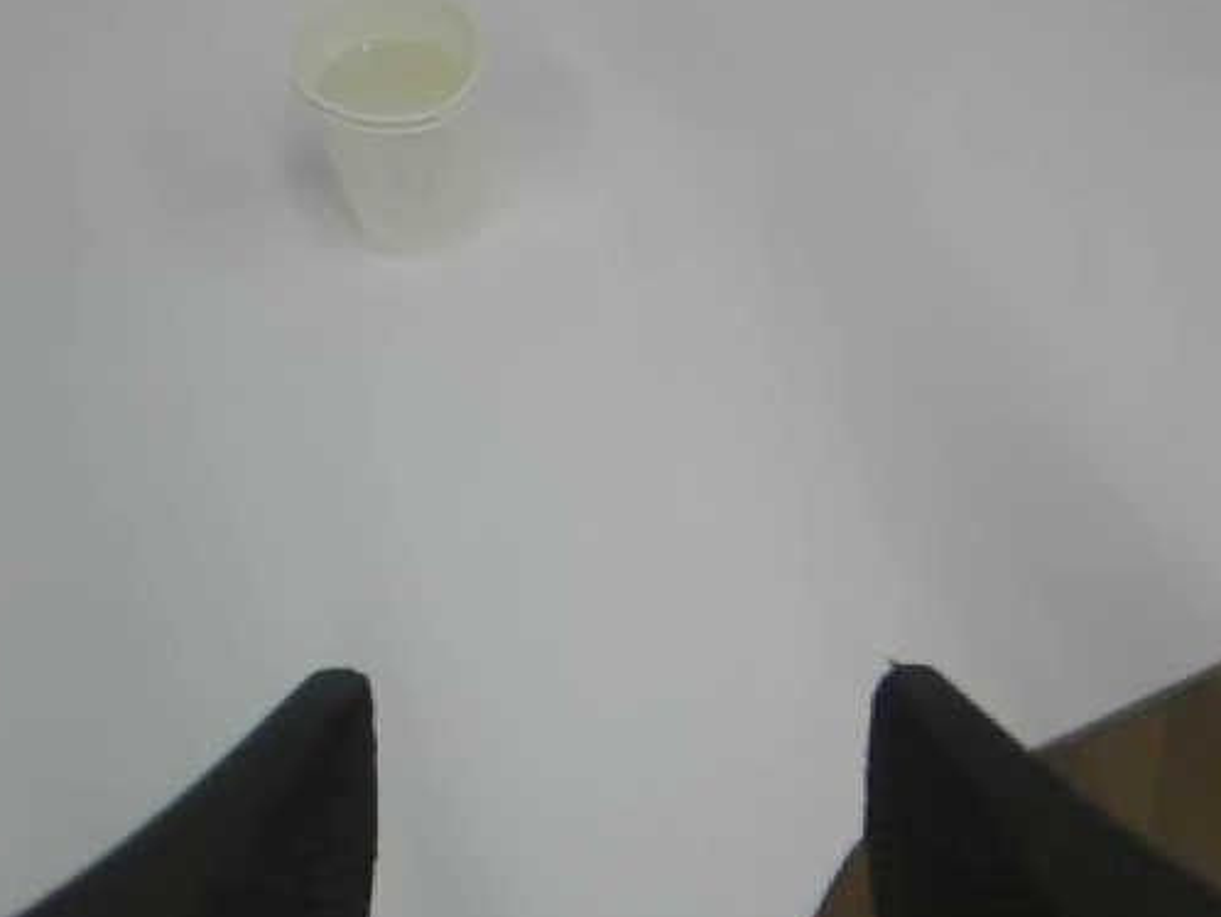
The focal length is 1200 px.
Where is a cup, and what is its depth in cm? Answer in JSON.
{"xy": [388, 55], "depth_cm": 47.3}
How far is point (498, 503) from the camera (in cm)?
44.1
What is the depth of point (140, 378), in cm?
47.1
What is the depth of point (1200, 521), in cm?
43.5
